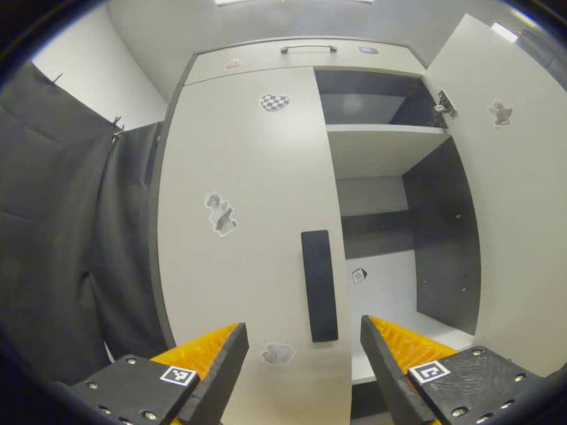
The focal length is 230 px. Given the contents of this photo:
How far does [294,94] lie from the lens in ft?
1.10

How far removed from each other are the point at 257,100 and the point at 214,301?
36.3 centimetres

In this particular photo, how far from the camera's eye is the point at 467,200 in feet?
0.98

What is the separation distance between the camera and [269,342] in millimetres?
252

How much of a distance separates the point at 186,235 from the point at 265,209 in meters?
0.12

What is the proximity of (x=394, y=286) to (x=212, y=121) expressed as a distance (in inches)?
24.07

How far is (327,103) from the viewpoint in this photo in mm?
485

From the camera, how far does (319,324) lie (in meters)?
0.23

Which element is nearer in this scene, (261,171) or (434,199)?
(261,171)

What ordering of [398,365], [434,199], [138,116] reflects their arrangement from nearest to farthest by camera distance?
[398,365], [434,199], [138,116]

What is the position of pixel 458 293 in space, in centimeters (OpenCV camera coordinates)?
(35.4, 19.2, 32.6)

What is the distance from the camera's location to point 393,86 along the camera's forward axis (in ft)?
1.27

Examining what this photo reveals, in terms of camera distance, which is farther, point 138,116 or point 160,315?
point 138,116

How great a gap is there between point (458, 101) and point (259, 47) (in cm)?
44.5

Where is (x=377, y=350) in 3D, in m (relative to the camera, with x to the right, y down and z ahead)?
(0.051, 0.088, 0.095)

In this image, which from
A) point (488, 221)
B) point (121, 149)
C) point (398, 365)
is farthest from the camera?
point (121, 149)

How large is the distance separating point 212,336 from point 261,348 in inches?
7.02

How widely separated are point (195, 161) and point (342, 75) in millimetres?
351

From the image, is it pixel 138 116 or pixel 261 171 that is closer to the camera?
pixel 261 171

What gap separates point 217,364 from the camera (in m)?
0.09

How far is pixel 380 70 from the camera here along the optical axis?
0.34 meters

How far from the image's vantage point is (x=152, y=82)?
5.465ft

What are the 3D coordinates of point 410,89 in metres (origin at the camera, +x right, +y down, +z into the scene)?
(0.292, -0.333, 0.391)
